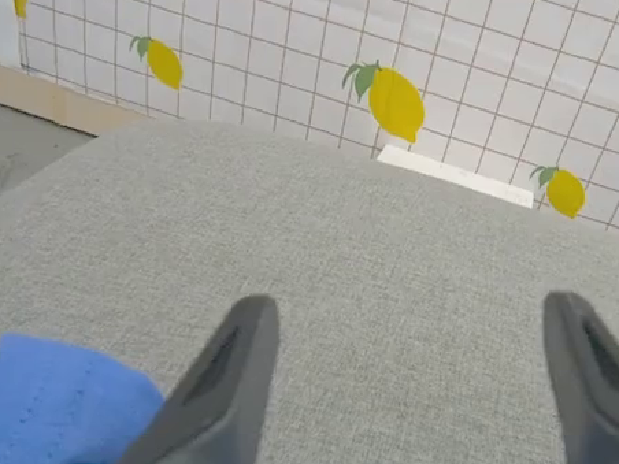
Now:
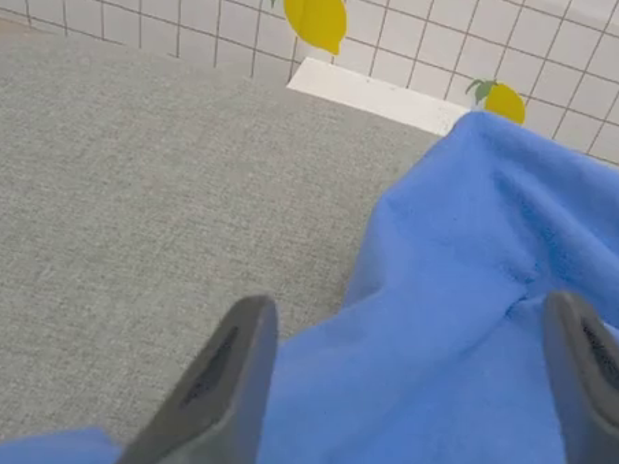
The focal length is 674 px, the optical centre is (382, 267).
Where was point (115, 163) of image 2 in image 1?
[275, 214]
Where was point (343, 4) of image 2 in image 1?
[421, 100]
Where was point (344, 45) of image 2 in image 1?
[421, 135]
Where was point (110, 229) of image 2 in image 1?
[278, 259]
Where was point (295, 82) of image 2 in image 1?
[376, 166]
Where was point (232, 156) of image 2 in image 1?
[360, 212]
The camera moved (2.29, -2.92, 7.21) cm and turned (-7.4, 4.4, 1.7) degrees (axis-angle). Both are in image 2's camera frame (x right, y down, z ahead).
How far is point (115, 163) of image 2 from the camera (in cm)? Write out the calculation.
Match in image 1: (275, 214)
Lens distortion: small
Without the rotation = (275, 214) rotated by (7.4, -4.4, -1.7) degrees = (216, 128)
Parallax in x = 216 - 115 = 101 px
Pixels from centre = 216 - 382 = -166 px
Depth = (focal length * move right - pixels from centre * move ahead) / parallax = (674 * 2.29 - (-166) * 7.21) / 101 = (1543.46 - (-1196.86)) / 101 = 2740.32 / 101 = 27.1 cm
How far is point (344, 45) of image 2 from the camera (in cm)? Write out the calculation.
Match in image 1: (421, 135)
Lens distortion: small
Without the rotation = (421, 135) rotated by (7.4, -4.4, -1.7) degrees = (364, 42)
Parallax in x = 364 - 344 = 20 px
Pixels from centre = 364 - 382 = -18 px
Depth = (focal length * move right - pixels from centre * move ahead) / parallax = (674 * 2.29 - (-18) * 7.21) / 20 = (1543.46 - (-129.78)) / 20 = 1673.24 / 20 = 83.7 cm
